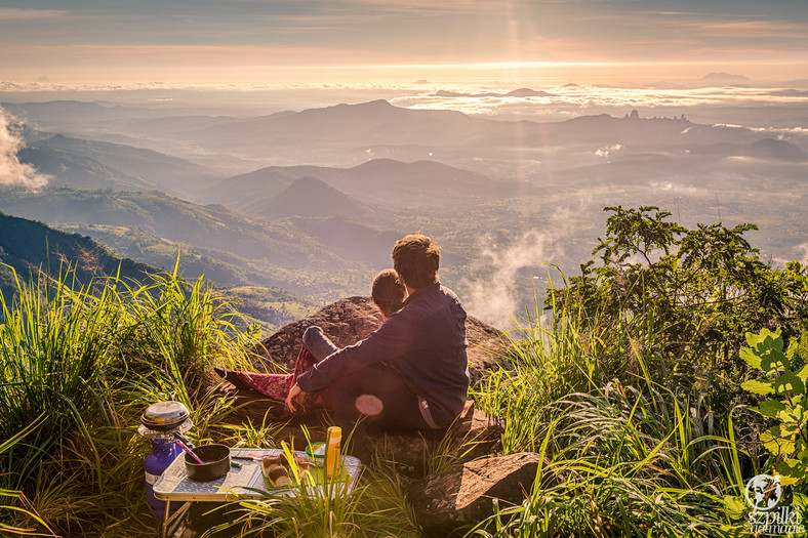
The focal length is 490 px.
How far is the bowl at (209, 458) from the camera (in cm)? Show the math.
Opposite edges: (184, 462), (230, 462)
Physical size ~ 28.8 cm
Size in the image = 230 - 184 = 46 px
Depth = focal length * physical size / size in the image = 490 * 28.8 / 46 = 306.8 cm
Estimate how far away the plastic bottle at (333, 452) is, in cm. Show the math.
Opposite edges: (333, 426), (332, 479)
Physical size ~ 31.8 cm
Size in the image = sqrt((333 - 332)**2 + (479 - 426)**2) = 53 px
Depth = focal length * physical size / size in the image = 490 * 31.8 / 53 = 294.0 cm
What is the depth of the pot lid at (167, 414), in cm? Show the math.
Opposite edges: (140, 418), (189, 413)
Physical size ~ 32.1 cm
Size in the image = sqrt((189 - 140)**2 + (418 - 413)**2) = 49 px
Depth = focal length * physical size / size in the image = 490 * 32.1 / 49 = 321.0 cm
